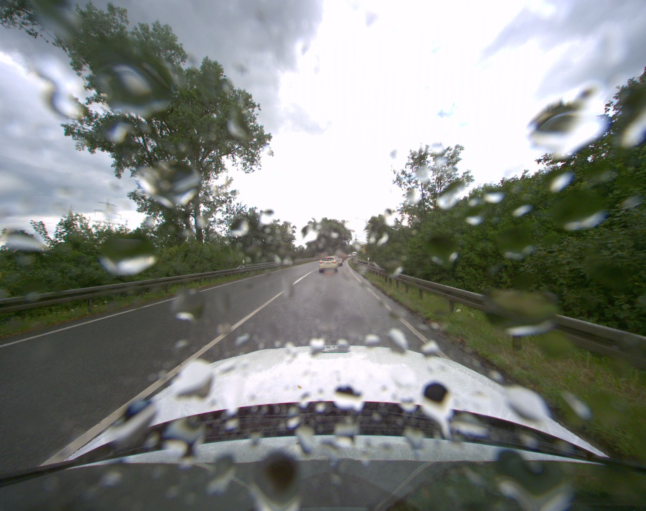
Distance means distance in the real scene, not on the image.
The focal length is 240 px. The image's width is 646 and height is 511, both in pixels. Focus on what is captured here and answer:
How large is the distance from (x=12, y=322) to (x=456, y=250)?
13309mm

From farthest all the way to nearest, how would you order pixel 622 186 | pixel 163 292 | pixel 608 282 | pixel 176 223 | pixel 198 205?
pixel 176 223 → pixel 198 205 → pixel 163 292 → pixel 622 186 → pixel 608 282

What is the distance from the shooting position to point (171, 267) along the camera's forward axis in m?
13.5

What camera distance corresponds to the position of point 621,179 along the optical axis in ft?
17.0

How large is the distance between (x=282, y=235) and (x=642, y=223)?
4164 centimetres

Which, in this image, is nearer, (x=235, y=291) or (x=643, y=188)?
(x=643, y=188)

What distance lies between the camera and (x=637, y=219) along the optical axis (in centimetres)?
411

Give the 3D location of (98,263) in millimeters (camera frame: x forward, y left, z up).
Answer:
(9041, 8568, -344)

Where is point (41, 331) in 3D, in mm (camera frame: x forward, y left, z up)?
(5338, 6305, -1691)

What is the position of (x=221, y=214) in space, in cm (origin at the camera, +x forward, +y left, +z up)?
(3292, 1447, 525)

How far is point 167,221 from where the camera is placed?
1041 inches

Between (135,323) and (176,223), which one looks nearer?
(135,323)

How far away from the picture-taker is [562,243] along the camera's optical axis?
513 cm

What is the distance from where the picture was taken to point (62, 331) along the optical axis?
16.9 ft

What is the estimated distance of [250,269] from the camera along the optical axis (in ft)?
67.2

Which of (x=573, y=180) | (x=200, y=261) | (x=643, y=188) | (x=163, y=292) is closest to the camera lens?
(x=643, y=188)

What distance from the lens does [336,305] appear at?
290 inches

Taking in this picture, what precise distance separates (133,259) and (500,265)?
46.2ft

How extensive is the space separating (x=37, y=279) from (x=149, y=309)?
126 inches

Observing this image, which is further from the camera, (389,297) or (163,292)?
(163,292)

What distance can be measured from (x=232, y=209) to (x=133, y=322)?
103ft

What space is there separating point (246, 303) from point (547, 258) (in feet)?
26.2

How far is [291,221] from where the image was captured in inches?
1835
